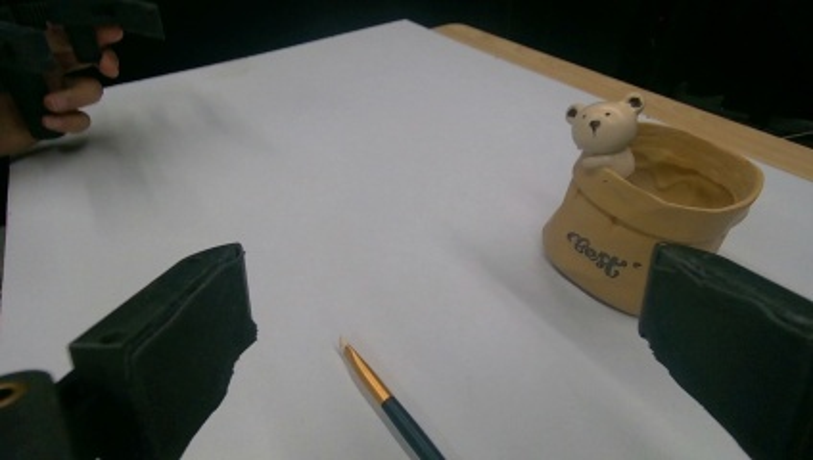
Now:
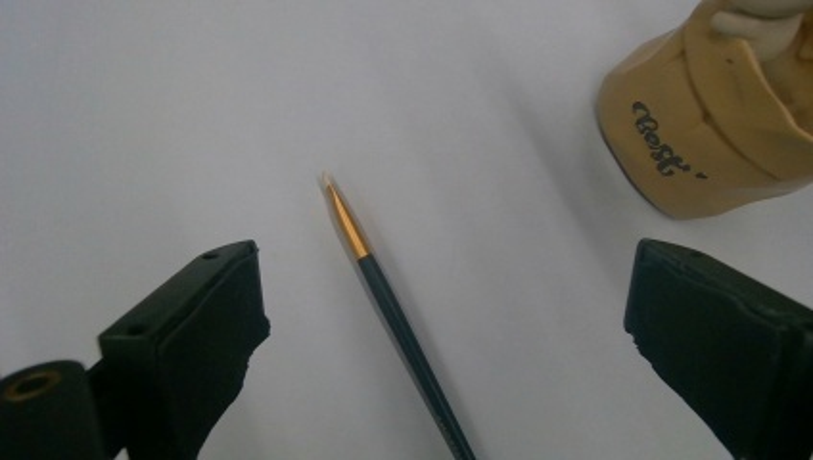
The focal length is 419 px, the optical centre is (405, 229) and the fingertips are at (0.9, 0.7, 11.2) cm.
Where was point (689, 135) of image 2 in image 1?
[611, 237]
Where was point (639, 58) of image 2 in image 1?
[557, 210]
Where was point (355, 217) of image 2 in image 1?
[372, 370]
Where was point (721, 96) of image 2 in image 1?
[614, 202]
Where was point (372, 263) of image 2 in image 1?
[395, 403]
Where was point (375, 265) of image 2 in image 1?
[398, 404]
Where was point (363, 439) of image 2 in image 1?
out of view
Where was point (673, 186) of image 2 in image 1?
[624, 284]
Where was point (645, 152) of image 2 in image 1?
[591, 265]
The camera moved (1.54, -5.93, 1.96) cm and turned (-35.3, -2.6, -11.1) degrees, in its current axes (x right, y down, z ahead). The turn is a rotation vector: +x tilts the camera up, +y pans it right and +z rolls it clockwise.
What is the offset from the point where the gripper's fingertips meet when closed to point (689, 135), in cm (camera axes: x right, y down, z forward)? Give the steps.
Match in image 1: (611, 237)
Lens distortion: small
Corrected for the turn = (611, 237) rotated by (35.3, 2.6, 11.1) degrees = (696, -2)
Shift in y = -2 - 135 = -137 px
Pixels from centre = -2 - 229 = -231 px
Depth = (focal length × move down - pixels from centre × move ahead) / shift = (419 × (-5.93) - (-231) × 1.96) / (-137) = (-2484.67 - (-452.76)) / (-137) = -2031.91 / (-137) = 14.8 cm
Right of the camera = (x - centre x) × depth / focal length = (689 - 405) × 14.8 / 419 = 10.0 cm
Down from the camera = (y - centre y) × depth / focal length = (135 - 229) × 14.8 / 419 = -3.3 cm
Offset = (right, down, depth) - fingertips = (10.0, -3.3, 14.8) - (0.9, 0.7, 11.2) = (9.1, -4.0, 3.6) cm
Between the fingers? no
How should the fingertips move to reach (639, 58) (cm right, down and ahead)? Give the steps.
Match in image 1: (557, 210)
Lens distortion: small
Corrected for the turn = (557, 210) rotated by (35.3, 2.6, 11.1) degrees = (649, -53)
Shift in y = -53 - 58 = -111 px
Pixels from centre = -53 - 229 = -282 px
Depth = (focal length × move down - pixels from centre × move ahead) / shift = (419 × (-5.93) - (-282) × 1.96) / (-111) = (-2484.67 - (-552.72)) / (-111) = -1931.95 / (-111) = 17.4 cm
Right of the camera = (x - centre x) × depth / focal length = (639 - 405) × 17.4 / 419 = 9.7 cm
Down from the camera = (y - centre y) × depth / focal length = (58 - 229) × 17.4 / 419 = -7.1 cm
Offset = (right, down, depth) - fingertips = (9.7, -7.1, 17.4) - (0.9, 0.7, 11.2) = (8.8, -7.8, 6.2) cm
Between the fingers? no
